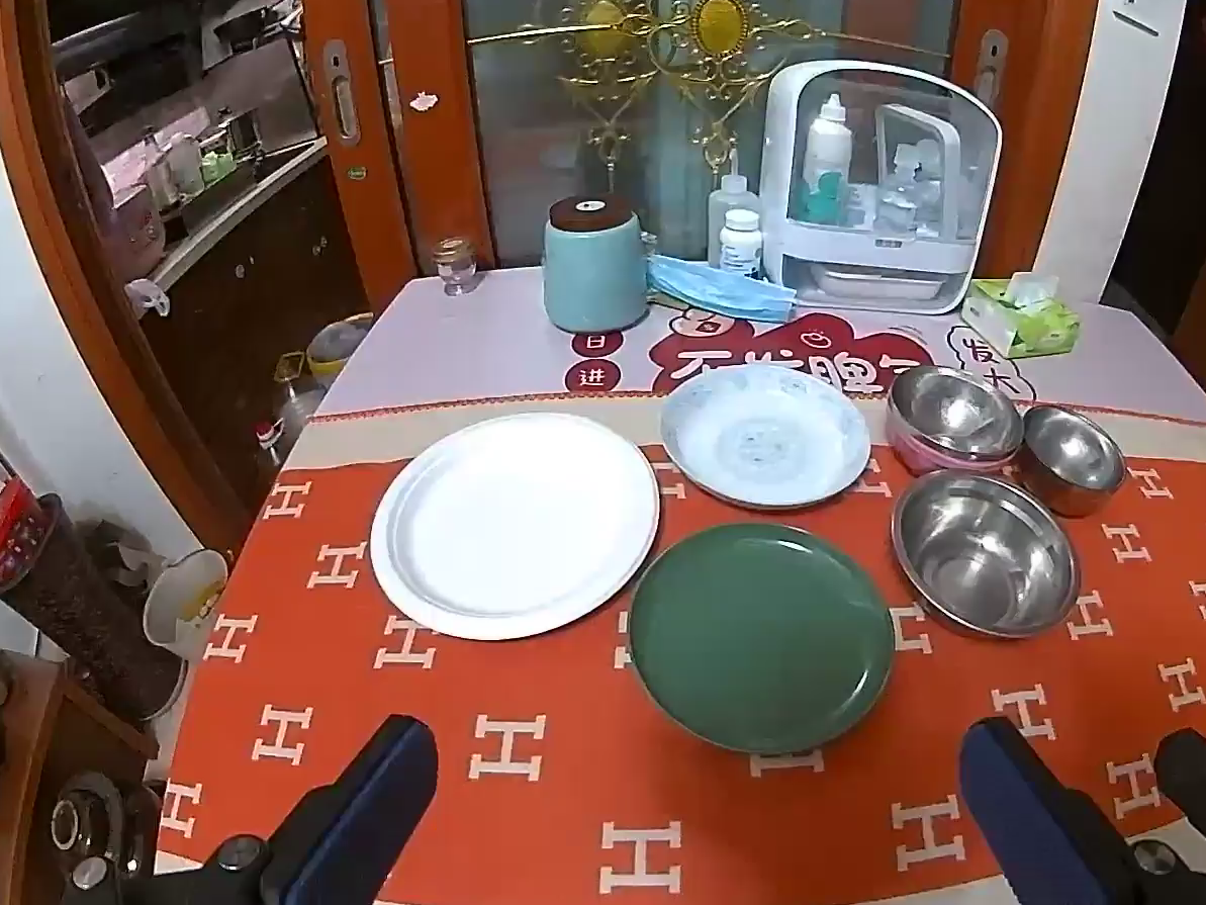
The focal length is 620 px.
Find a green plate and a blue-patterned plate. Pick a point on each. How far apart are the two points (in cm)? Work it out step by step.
Green plate: at (759, 637), depth ~ 41.4 cm
Blue-patterned plate: at (765, 437), depth ~ 54.1 cm
Difference across the image ~ 15.8 cm
Depth difference = 54.1 - 41.4 = 12.7 cm
Straight-line distance = sqrt(difference across the image**2 + depth difference**2) = sqrt(15.8**2 + 12.7**2) = 20.3 cm
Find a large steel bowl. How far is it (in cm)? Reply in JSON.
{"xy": [945, 418], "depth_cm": 51.2}
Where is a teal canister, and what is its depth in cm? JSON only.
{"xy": [591, 236], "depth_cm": 56.0}
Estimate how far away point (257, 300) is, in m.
1.279
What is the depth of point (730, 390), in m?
0.563
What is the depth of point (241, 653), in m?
0.389
